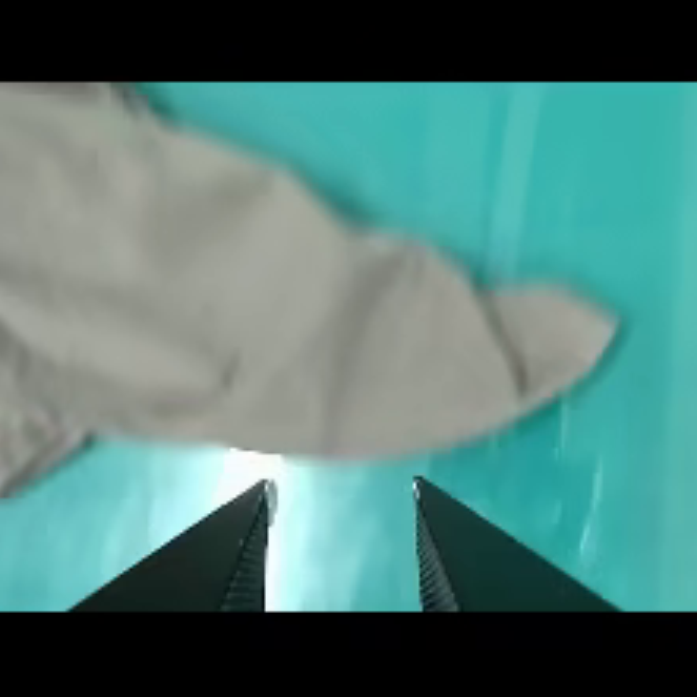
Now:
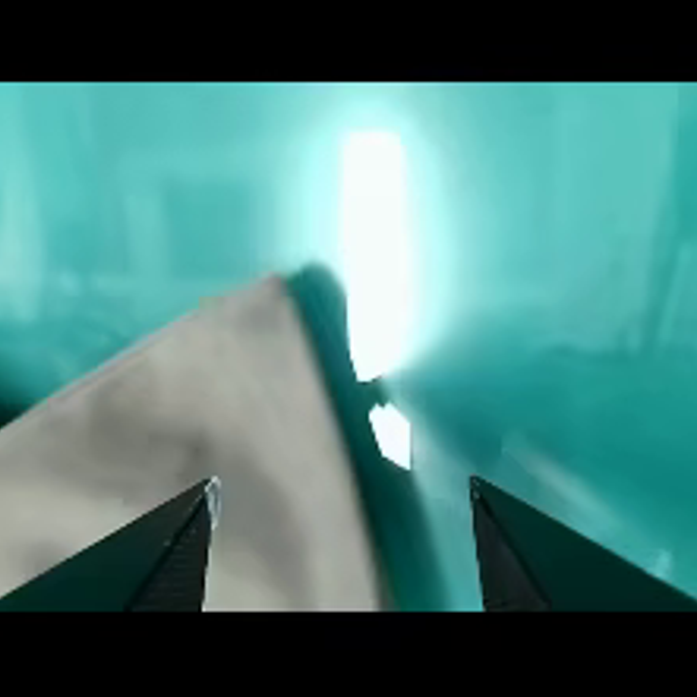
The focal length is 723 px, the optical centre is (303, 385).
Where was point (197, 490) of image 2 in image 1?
on the gripper
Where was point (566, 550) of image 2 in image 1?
on the gripper
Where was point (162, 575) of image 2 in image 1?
on the gripper
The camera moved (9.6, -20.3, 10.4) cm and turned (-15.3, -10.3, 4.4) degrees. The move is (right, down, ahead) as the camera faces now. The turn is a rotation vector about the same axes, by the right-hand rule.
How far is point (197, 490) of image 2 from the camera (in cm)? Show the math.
In image 1: it moves with the camera, so can't triangulate
Depth ~ 15.7 cm
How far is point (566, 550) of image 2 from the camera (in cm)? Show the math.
In image 1: it moves with the camera, so can't triangulate
Depth ~ 12.9 cm
